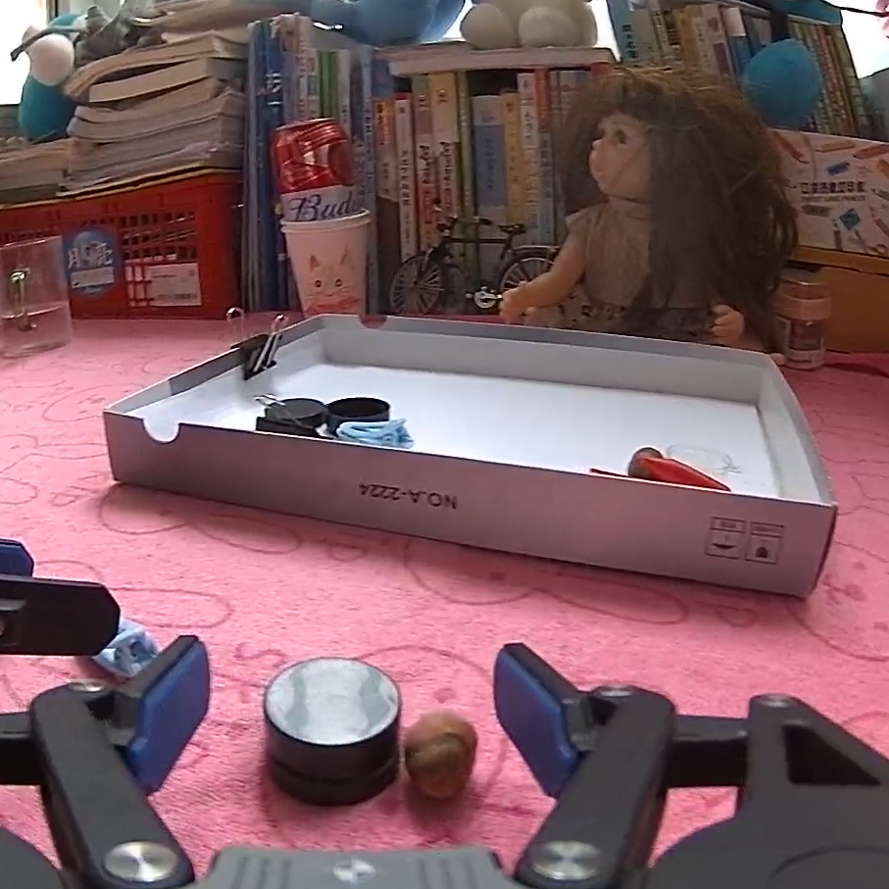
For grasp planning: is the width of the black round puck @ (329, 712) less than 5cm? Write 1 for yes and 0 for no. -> 1
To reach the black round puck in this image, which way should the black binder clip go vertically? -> down
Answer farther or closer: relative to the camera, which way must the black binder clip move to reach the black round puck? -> closer
